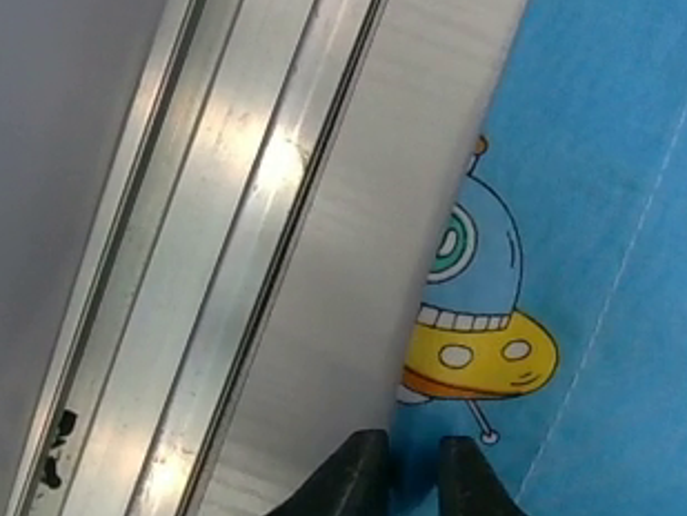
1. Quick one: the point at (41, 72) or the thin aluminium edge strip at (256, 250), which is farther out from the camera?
the thin aluminium edge strip at (256, 250)
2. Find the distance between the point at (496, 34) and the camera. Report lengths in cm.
about 13.9 centimetres
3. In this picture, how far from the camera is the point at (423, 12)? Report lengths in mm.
about 140 millimetres
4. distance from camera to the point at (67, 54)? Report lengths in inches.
about 4.9 inches
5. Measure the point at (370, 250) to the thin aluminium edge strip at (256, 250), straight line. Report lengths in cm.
about 1.9 centimetres
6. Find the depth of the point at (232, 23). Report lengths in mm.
about 147 millimetres
